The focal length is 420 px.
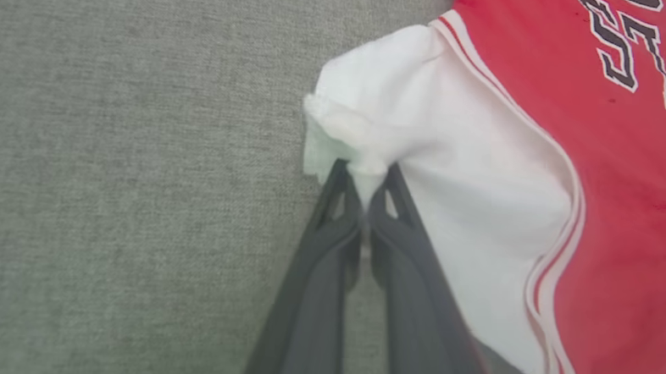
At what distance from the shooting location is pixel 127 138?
15.0cm

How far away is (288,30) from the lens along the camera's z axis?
17.6 centimetres

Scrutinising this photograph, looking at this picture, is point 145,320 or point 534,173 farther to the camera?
point 534,173

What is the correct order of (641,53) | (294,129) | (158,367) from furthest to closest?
(641,53), (294,129), (158,367)

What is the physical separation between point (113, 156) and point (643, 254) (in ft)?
0.708

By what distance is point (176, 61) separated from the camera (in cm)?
16.2

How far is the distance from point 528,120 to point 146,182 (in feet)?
0.511

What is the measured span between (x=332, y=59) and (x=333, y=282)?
12.3 centimetres

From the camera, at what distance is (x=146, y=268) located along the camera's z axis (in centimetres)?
14.1

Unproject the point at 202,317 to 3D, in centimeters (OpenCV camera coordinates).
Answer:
(-4.0, 4.0, 14.1)

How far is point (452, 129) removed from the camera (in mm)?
166

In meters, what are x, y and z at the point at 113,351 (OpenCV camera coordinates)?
(-0.064, 0.048, 0.134)

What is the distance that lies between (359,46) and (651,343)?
0.582 feet

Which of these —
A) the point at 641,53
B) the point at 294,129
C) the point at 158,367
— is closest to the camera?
the point at 158,367

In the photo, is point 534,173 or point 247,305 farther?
point 534,173

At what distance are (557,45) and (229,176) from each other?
0.180 m

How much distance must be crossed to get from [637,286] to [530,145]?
0.075 metres

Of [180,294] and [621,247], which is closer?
[180,294]

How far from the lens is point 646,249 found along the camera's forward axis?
17.2 centimetres

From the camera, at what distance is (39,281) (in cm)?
13.6

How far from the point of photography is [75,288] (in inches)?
5.38

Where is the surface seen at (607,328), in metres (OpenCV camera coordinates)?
(0.111, 0.058, 0.160)

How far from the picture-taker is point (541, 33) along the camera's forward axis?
0.664 feet
